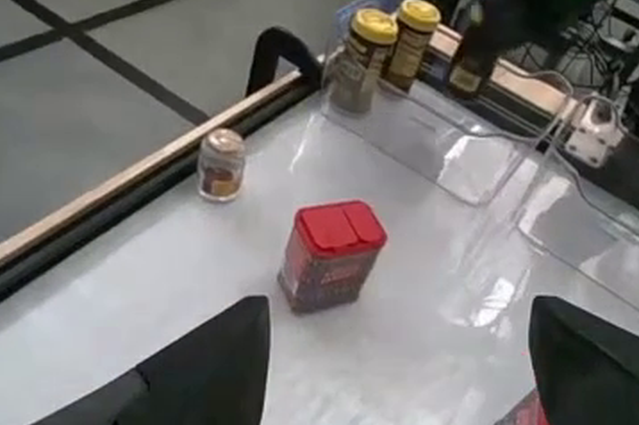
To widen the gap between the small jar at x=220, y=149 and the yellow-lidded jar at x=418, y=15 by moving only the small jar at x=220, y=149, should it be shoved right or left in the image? left
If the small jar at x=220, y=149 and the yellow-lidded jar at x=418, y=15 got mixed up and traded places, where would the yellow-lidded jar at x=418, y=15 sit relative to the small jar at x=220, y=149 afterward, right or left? left
